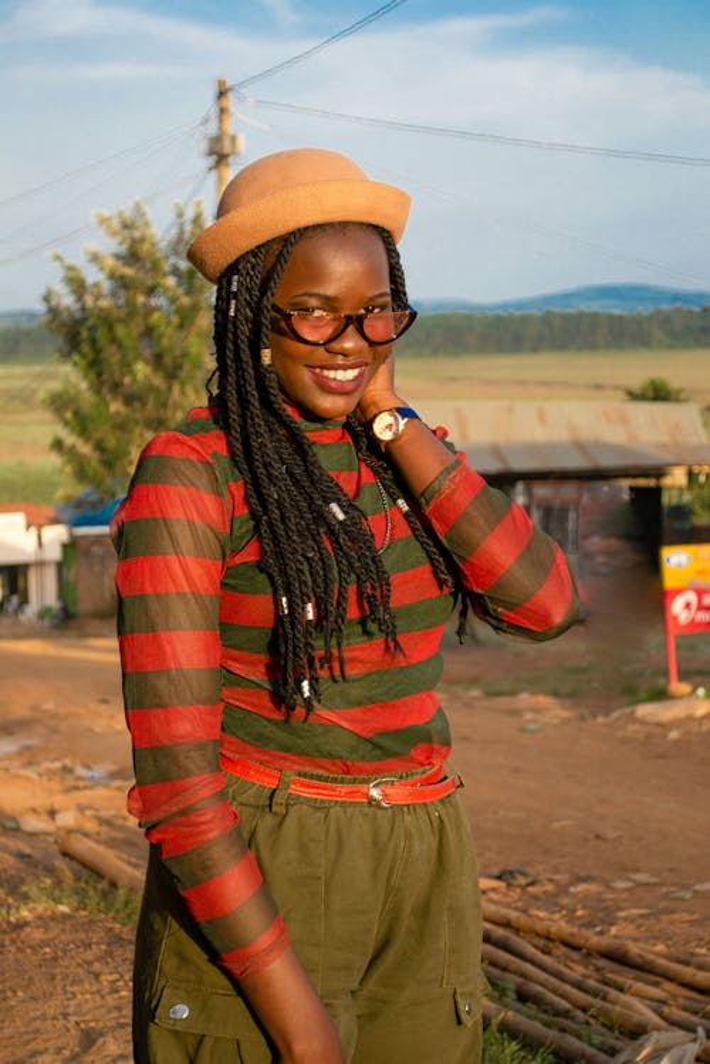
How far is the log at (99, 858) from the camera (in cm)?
542.6
